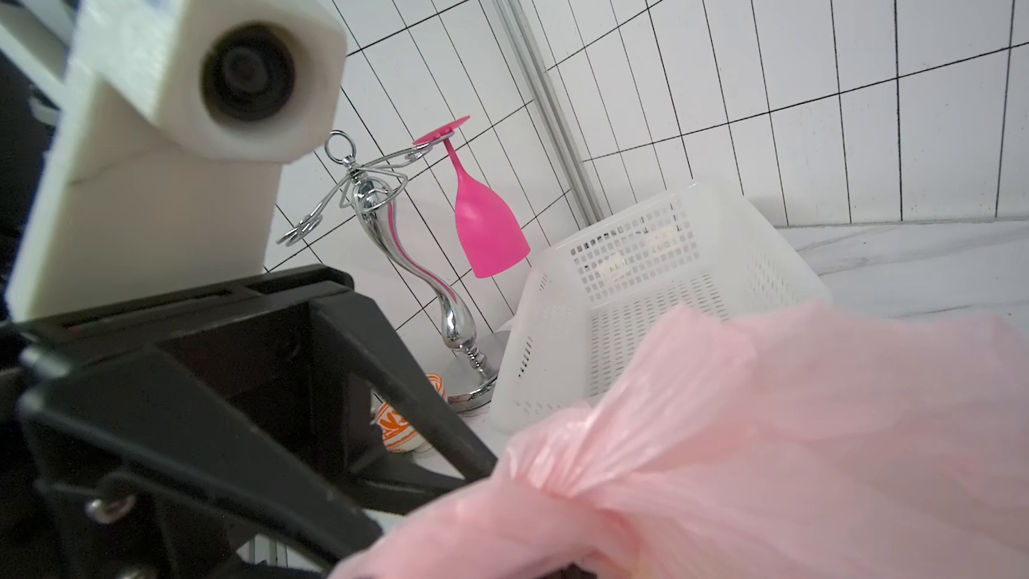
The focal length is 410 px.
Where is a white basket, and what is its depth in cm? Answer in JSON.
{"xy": [693, 249], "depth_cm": 57.3}
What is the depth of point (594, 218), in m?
0.891
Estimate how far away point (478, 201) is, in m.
0.514
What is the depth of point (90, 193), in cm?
8.3
